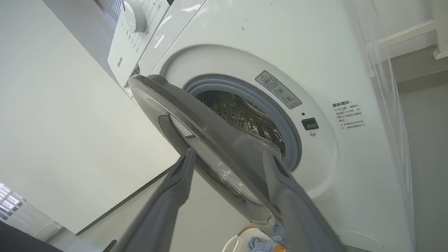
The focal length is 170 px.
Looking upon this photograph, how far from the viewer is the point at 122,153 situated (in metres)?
1.662

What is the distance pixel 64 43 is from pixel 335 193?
6.253 feet

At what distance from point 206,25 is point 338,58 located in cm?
17.0

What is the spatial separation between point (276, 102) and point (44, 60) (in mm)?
1843

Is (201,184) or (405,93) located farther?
(201,184)

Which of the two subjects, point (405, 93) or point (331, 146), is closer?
point (331, 146)

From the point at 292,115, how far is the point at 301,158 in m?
0.115

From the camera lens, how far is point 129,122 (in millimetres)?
1566

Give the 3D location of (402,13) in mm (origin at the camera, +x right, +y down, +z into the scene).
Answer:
(740, -466, 649)

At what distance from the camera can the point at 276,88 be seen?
0.262 metres

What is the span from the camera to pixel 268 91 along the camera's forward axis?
0.276 metres

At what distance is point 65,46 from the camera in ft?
4.202

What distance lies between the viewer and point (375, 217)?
0.321 meters

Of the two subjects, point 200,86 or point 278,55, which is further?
point 200,86

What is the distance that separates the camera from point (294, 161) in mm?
365

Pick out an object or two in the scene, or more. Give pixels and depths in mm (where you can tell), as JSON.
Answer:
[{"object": "door", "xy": [164, 101]}, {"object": "control dial", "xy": [135, 13], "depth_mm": 289}, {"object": "steel drum", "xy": [241, 115]}]

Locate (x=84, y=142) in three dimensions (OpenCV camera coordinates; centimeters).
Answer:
(-127.4, 15.3, 153.8)

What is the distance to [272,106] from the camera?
29.1 centimetres
